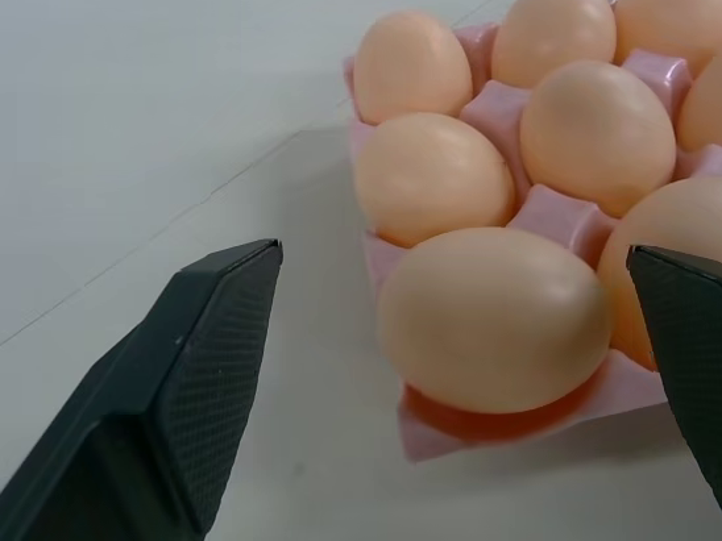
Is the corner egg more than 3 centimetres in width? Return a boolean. True
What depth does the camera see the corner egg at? Estimated at 9.4 centimetres.
